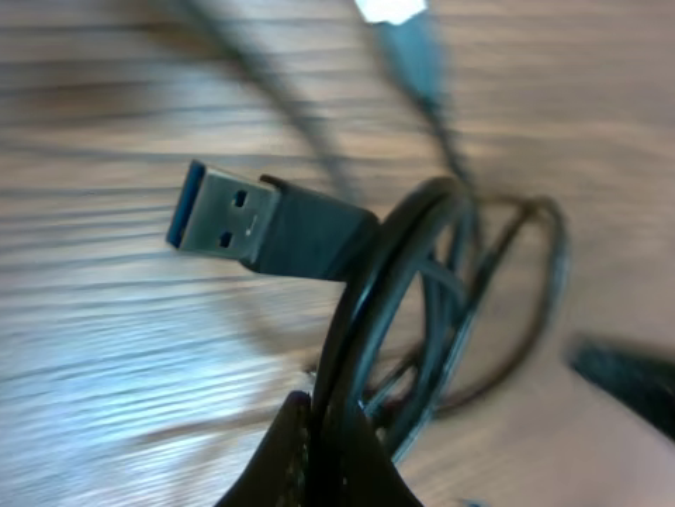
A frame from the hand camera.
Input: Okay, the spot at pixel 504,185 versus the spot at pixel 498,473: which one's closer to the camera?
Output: The spot at pixel 504,185
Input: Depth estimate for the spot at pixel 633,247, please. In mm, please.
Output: 247 millimetres
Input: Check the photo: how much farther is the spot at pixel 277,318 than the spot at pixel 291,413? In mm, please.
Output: 90 millimetres
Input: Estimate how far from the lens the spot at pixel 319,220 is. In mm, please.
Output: 105 millimetres
